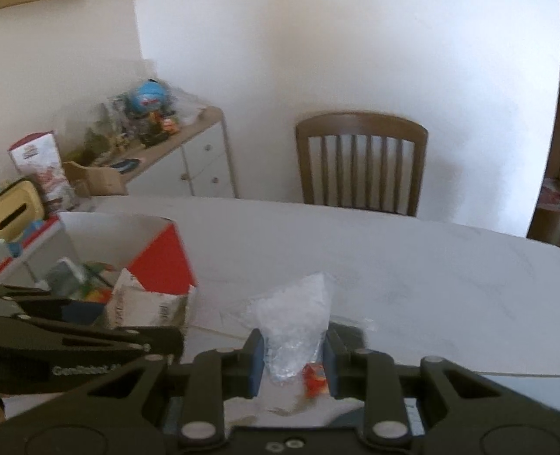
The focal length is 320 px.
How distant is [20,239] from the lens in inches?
22.88

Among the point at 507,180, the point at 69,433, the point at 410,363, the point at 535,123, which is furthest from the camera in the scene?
the point at 507,180

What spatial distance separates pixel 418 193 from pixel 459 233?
63.5 cm

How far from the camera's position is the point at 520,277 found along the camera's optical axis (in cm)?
36.8

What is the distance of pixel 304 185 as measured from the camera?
1.18 meters

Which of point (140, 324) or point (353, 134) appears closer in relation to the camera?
point (140, 324)

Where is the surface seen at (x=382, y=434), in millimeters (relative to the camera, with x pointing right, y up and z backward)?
(20, -40, -51)

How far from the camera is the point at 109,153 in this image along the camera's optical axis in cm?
94.1

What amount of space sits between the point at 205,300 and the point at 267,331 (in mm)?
294

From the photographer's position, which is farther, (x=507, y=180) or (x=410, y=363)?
(x=507, y=180)

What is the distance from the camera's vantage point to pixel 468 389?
0.225 feet

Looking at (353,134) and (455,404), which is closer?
(455,404)

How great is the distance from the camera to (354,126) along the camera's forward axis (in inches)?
40.93

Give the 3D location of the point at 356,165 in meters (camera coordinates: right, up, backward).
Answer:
(0.270, 0.226, -1.131)

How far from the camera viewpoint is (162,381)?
3.09 inches

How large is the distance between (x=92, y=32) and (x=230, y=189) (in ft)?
2.92

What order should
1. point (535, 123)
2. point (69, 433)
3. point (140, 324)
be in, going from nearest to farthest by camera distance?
point (69, 433), point (140, 324), point (535, 123)

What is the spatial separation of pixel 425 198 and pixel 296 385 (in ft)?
3.52

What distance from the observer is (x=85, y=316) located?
0.20 metres

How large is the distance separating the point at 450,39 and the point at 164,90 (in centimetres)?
107.6

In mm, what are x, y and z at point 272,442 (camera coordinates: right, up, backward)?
(-2, -40, -51)

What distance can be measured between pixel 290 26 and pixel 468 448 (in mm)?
1199

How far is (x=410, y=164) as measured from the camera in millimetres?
1050
